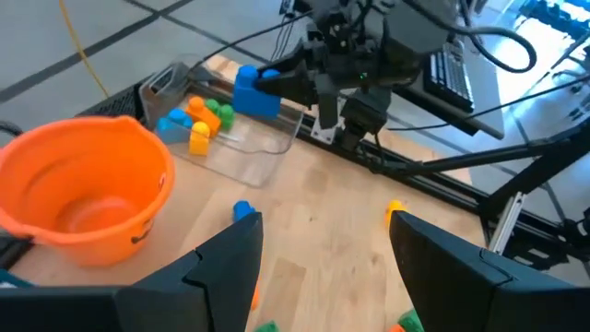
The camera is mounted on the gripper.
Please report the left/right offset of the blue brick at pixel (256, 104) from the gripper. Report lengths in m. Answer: Left: 0.07 m.
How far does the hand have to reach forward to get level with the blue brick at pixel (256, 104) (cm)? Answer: 32 cm.
